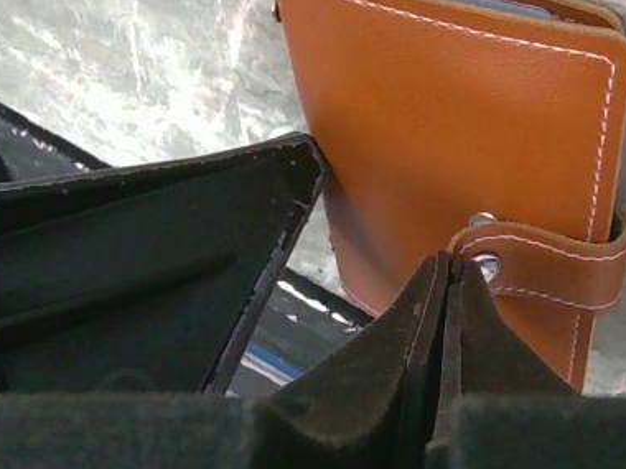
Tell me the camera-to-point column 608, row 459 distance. Depth: 3.0 cm.
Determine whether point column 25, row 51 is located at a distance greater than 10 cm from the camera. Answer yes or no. Yes.
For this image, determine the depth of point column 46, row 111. I'd estimate 29.5 cm.
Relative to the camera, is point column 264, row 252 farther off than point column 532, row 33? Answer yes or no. Yes.
